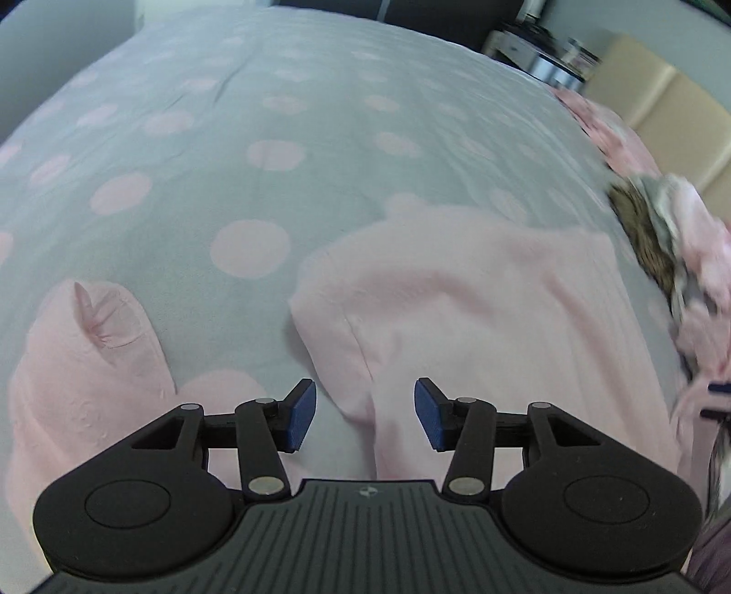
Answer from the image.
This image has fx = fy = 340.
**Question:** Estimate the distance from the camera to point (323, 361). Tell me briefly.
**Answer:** 236mm.

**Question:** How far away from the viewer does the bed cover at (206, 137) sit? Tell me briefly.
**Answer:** Approximately 352mm.

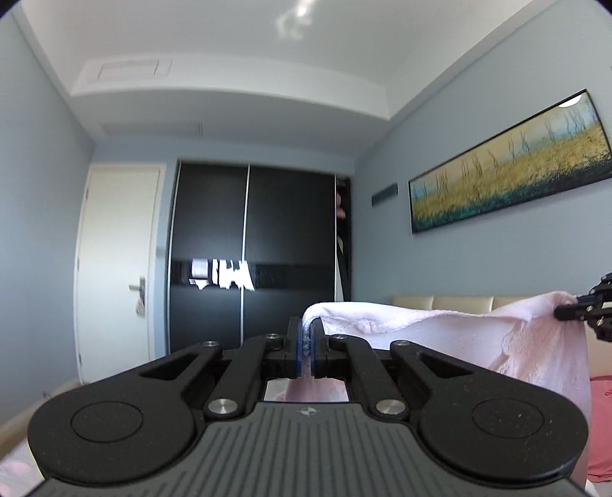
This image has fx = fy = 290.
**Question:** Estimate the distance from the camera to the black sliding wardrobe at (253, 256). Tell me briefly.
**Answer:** 2495mm.

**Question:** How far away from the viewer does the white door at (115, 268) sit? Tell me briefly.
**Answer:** Approximately 2074mm.

